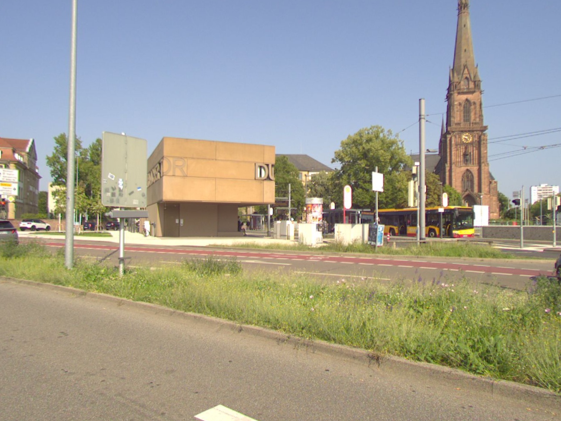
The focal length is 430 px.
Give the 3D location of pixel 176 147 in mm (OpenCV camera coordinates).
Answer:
(-7938, -4682, 32719)

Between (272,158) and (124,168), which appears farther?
(272,158)

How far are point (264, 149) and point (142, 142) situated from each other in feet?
83.9

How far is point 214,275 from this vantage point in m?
9.31

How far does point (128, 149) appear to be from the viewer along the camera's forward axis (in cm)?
991

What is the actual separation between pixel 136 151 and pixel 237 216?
2867 centimetres

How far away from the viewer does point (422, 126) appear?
20.4 meters

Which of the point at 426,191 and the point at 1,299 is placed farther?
the point at 426,191

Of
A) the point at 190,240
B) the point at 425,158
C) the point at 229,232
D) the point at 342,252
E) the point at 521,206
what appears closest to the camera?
the point at 342,252

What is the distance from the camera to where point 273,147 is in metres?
35.8

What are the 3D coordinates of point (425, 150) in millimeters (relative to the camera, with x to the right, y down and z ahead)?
(6944, -2801, 20600)

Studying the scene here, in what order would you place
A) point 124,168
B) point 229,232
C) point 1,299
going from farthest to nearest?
point 229,232 > point 124,168 > point 1,299

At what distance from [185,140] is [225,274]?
2508cm

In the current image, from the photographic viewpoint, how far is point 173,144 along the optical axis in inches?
1287

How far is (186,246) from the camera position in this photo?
87.8 feet

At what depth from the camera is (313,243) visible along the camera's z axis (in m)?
21.2

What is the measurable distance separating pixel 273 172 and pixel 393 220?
17636mm

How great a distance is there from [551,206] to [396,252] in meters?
16.6

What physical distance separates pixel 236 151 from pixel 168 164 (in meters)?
5.47

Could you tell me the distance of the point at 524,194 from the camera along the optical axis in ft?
86.8

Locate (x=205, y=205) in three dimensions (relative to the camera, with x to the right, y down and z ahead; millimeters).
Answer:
(-6482, -367, 37078)

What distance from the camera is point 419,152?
2035 centimetres

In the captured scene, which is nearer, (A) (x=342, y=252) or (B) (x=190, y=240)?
(A) (x=342, y=252)
